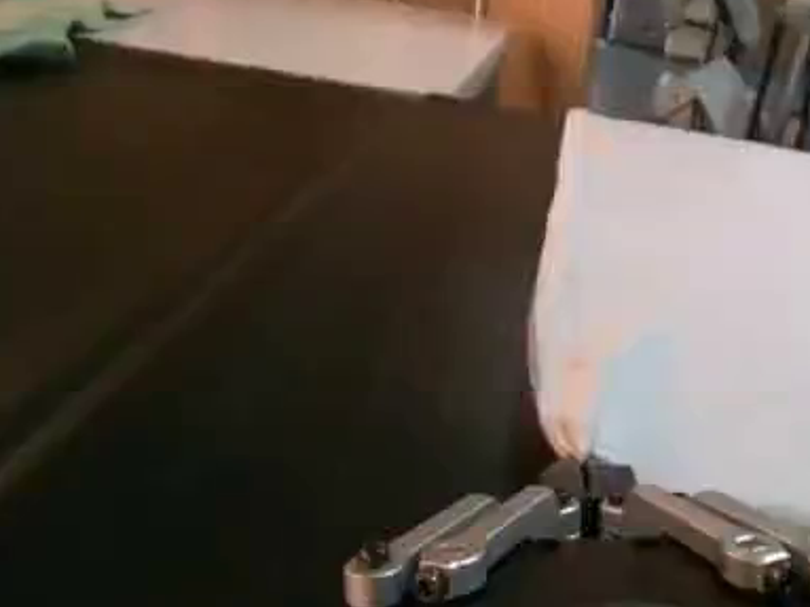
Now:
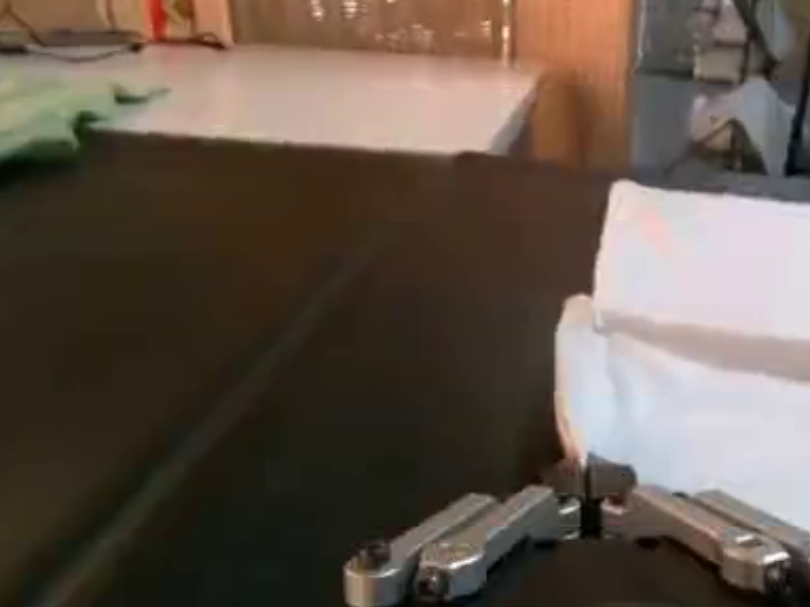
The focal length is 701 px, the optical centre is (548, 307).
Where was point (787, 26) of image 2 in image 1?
[756, 12]
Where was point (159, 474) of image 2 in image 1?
[182, 302]
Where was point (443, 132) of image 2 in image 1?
[413, 74]
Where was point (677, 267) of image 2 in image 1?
[602, 197]
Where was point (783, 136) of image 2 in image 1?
[742, 120]
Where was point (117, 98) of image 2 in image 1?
[106, 12]
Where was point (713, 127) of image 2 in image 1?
[677, 105]
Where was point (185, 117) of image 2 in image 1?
[168, 37]
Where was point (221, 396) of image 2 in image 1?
[225, 256]
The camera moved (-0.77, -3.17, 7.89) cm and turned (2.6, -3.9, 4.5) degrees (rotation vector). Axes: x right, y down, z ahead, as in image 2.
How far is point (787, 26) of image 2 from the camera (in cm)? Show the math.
In image 1: (756, 12)
Lens distortion: small
Corrected for the turn = (756, 12) rotated by (-2.6, 3.9, -4.5) degrees = (782, 26)
Disparity in x = 782 - 787 = -5 px, too small to triangulate
Depth by eye ≈ 369.6 cm
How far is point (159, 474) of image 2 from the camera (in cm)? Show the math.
In image 1: (182, 302)
Lens distortion: small
Corrected for the turn = (182, 302) rotated by (-2.6, 3.9, -4.5) degrees = (242, 359)
Disparity in y = 359 - 474 = -115 px
Pixels from centre = 359 - 307 = 52 px
Depth = (focal length * move down - pixels from centre * move ahead) / disparity = (701 * (-3.17) - 52 * 7.89) / (-115) = (-2222.17 - 410.28) / (-115) = -2632.45 / (-115) = 22.9 cm
